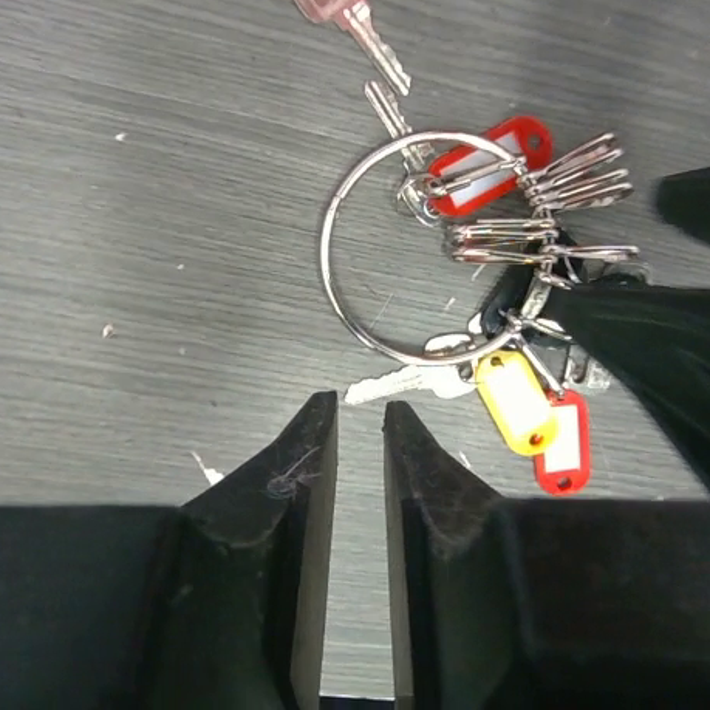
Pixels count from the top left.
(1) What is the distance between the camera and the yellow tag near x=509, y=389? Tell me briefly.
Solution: Depth: 9.2 inches.
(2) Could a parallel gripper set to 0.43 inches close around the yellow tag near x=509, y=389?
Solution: No
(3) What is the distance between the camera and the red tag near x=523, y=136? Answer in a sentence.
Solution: It's 8.4 inches away.
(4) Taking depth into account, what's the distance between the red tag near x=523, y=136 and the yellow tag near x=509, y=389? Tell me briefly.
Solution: About 3.7 inches apart.
